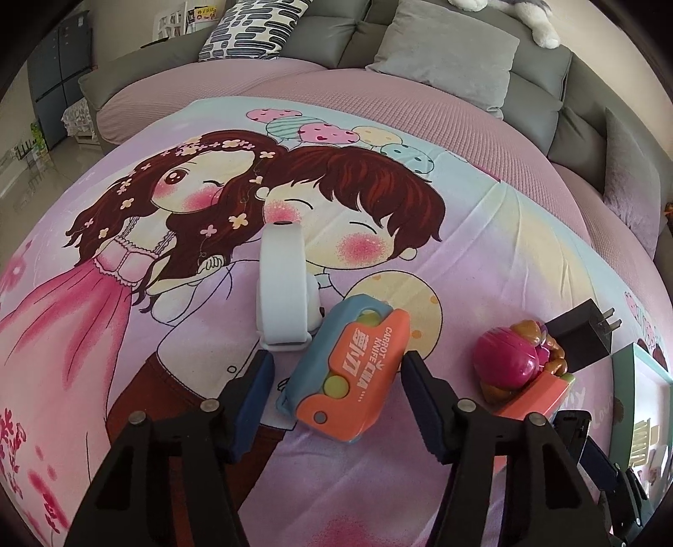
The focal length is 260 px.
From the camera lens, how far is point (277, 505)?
82mm

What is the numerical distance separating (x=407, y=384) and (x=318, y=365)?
4.0 centimetres

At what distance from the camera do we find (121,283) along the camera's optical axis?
12.3cm

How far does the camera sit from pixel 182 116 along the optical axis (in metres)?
0.246

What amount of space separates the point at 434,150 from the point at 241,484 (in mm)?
348

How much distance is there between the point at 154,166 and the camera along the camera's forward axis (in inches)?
6.93

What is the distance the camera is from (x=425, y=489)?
3.64 inches

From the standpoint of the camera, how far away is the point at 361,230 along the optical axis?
16.6 centimetres

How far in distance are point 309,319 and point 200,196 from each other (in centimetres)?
12.6

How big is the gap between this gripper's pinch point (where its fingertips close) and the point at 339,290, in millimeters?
38

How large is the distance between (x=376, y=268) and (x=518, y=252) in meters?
0.142

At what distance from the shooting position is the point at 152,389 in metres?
0.098

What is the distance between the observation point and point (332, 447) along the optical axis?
101 millimetres

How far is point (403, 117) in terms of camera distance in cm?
32.8

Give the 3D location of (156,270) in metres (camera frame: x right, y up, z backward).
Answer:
(-0.111, 0.012, -0.132)

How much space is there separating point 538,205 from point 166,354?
41.3 cm

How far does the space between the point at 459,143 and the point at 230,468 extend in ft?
1.444

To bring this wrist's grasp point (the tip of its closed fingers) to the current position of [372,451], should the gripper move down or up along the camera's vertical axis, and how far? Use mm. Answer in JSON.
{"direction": "down", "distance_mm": 40}

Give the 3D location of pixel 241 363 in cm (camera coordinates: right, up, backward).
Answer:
(-4.6, -3.6, -11.6)

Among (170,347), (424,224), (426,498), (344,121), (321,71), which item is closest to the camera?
(426,498)

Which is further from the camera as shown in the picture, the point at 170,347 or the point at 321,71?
the point at 321,71

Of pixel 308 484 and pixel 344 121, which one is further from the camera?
pixel 344 121

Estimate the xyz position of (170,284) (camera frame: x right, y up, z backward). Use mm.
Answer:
(-96, 3, -130)

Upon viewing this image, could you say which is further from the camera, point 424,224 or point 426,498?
point 424,224

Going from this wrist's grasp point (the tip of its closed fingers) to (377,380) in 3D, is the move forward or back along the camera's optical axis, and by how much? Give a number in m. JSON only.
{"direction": "back", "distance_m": 0.027}

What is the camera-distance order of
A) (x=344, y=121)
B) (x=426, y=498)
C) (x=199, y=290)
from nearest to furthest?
1. (x=426, y=498)
2. (x=199, y=290)
3. (x=344, y=121)

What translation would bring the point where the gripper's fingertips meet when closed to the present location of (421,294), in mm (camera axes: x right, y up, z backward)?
(52, 32, -19)
